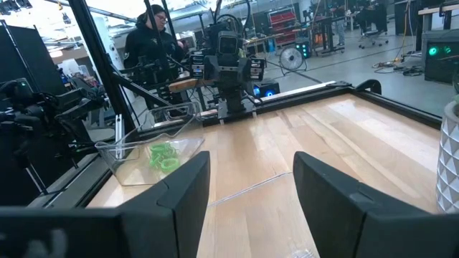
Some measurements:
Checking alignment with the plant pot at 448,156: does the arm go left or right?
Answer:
right
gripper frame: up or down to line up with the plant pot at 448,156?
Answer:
down
